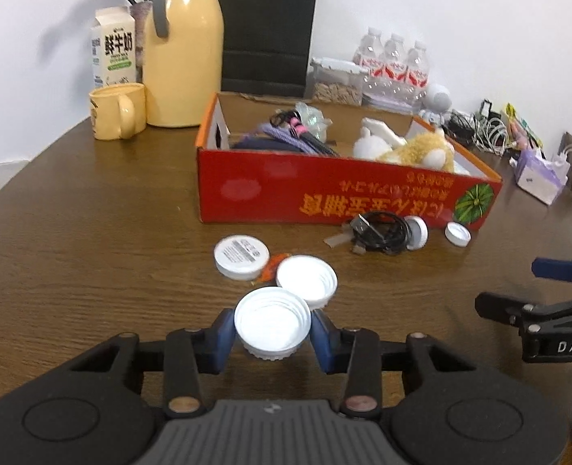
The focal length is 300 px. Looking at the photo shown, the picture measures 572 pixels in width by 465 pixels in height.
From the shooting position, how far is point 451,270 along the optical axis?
0.253 metres

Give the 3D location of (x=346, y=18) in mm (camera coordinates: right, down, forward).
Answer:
(148, -509, 577)

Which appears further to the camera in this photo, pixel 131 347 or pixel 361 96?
pixel 361 96

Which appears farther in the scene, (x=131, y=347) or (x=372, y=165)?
(x=372, y=165)

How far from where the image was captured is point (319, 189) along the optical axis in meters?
0.252

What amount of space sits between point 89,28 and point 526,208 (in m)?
1.029

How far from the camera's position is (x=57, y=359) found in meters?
0.135

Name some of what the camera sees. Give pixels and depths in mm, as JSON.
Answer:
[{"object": "yellow jug", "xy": [183, 52], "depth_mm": 390}, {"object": "box", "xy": [349, 198], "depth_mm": 263}, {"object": "mug", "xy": [116, 111], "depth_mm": 378}, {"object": "white bottle cap", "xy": [273, 328], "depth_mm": 138}, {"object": "flat white lid", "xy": [240, 256], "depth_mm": 220}]

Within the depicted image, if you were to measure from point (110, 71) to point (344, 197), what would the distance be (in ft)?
1.644

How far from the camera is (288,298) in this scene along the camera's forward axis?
150 mm

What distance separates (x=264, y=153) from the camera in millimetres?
224

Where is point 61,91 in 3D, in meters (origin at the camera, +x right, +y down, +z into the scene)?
(-0.594, -0.386, 0.580)

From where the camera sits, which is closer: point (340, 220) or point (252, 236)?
point (252, 236)

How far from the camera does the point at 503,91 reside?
683mm

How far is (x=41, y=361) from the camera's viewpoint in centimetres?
13.1

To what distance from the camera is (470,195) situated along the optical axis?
0.921 ft

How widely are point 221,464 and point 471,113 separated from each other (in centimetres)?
89.5

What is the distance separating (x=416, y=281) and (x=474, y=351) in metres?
0.079
